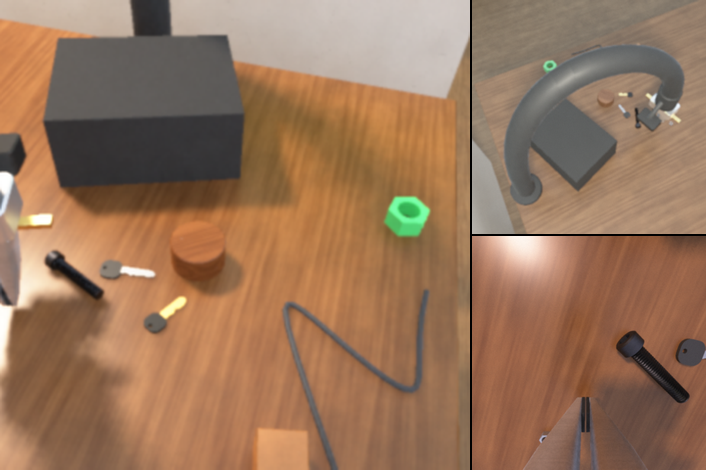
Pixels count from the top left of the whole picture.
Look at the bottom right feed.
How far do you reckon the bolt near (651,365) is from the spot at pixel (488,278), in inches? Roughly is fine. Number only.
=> 5
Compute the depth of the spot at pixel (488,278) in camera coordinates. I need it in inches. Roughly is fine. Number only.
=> 4
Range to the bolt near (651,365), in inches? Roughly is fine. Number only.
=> 4
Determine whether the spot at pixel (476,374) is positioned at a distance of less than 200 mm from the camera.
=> Yep
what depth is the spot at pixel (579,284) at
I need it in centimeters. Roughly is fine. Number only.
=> 10
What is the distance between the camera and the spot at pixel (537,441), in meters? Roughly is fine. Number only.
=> 0.13
